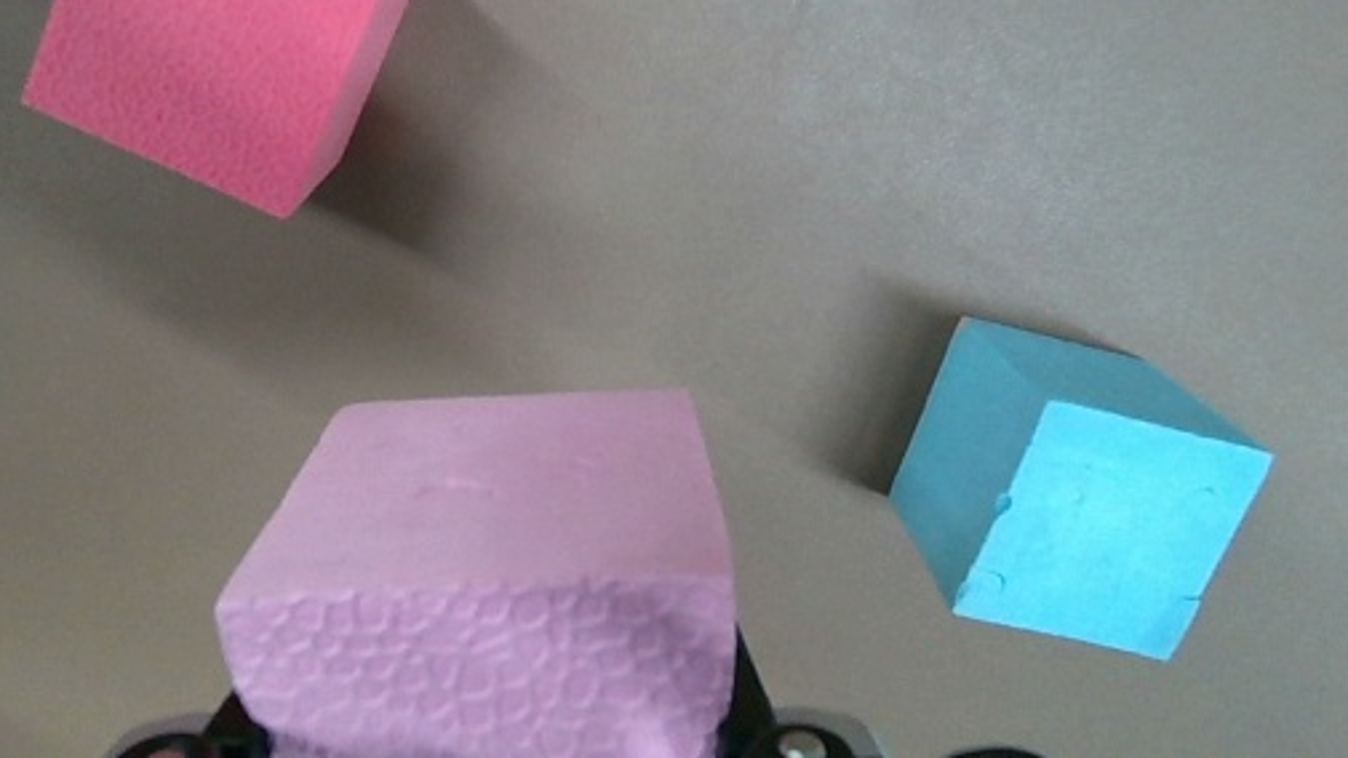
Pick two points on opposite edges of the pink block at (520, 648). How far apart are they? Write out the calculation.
Real size ≈ 5.8 cm
Opposite edges: (225, 648), (732, 648)
Size in the image = 732 - 225 = 507 px
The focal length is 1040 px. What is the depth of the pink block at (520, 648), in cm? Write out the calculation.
Distance = focal length · real size / size in the image = 1040 · 5.8 / 507 = 11.9 cm
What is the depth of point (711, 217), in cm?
28.1
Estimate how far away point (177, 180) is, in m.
0.276
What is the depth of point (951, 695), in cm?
33.1
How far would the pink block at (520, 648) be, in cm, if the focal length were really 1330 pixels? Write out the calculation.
Distance = focal length · real size / size in the image = 1330 · 5.8 / 507 = 15.2 cm
